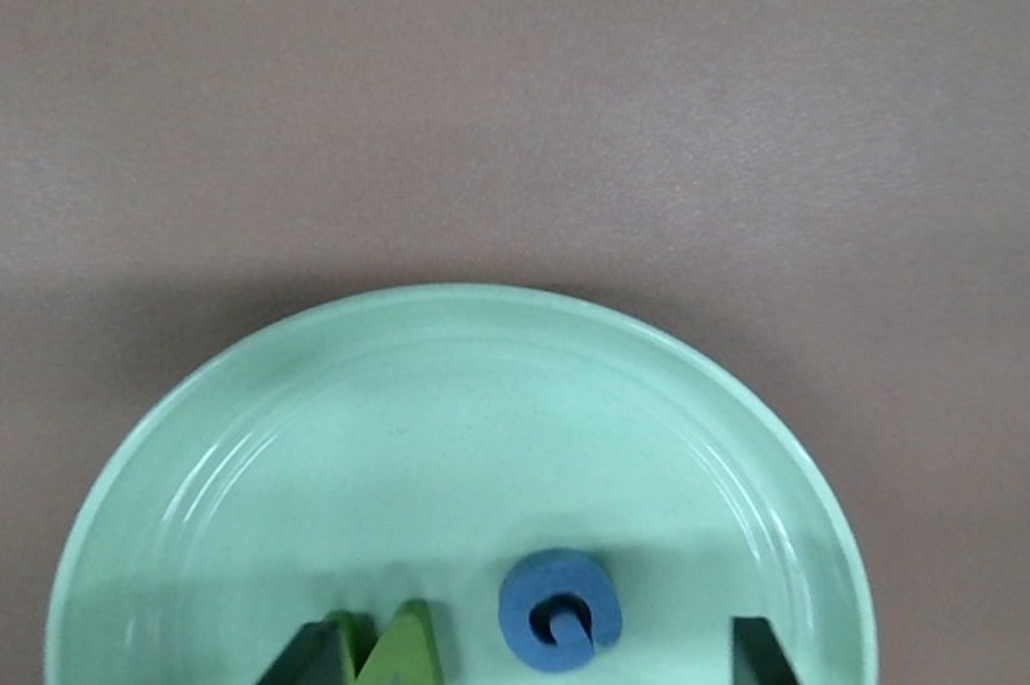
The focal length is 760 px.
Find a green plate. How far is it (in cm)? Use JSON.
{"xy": [410, 439], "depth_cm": 19.2}
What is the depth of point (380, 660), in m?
0.191
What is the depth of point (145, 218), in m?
0.184
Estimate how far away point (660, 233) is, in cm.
18.9
